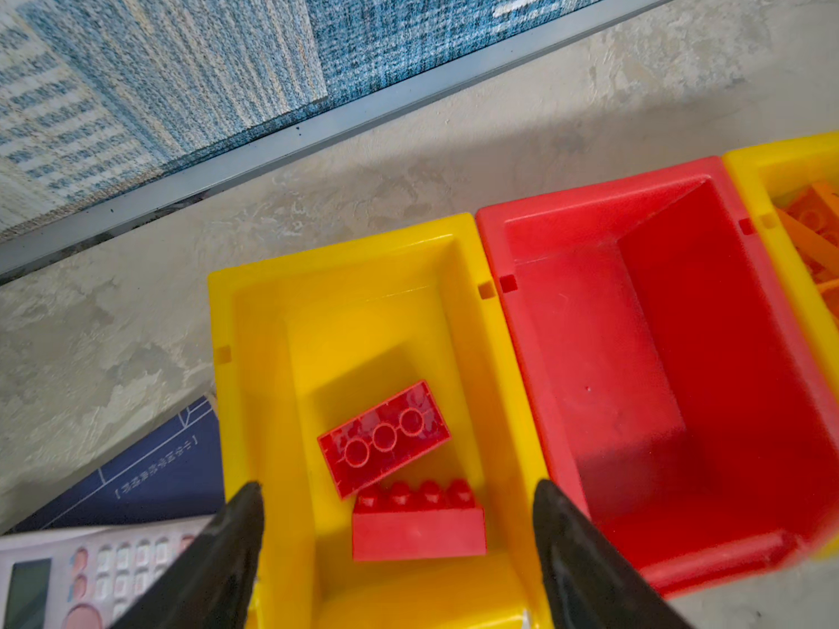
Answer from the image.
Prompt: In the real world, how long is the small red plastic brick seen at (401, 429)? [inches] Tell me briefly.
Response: Around 2.5 inches long.

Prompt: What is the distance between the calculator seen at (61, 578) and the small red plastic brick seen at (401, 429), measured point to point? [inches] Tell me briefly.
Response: 6.9 inches or so.

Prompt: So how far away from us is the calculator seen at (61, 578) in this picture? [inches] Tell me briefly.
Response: Roughly 7.1 inches.

